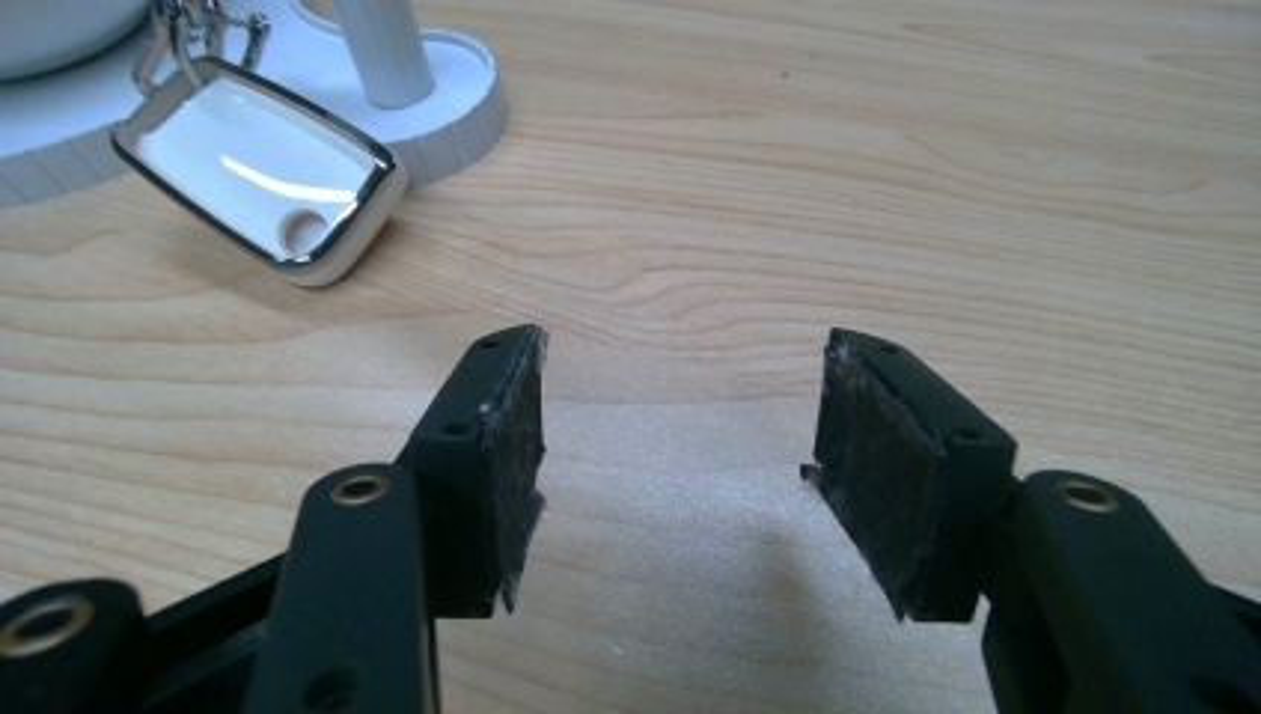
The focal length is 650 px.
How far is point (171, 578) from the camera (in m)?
0.124
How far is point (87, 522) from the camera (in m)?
0.131
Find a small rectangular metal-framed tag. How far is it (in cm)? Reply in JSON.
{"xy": [269, 168], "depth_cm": 15.8}
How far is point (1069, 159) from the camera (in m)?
0.183
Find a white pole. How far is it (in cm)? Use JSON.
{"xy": [400, 69], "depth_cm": 18.0}
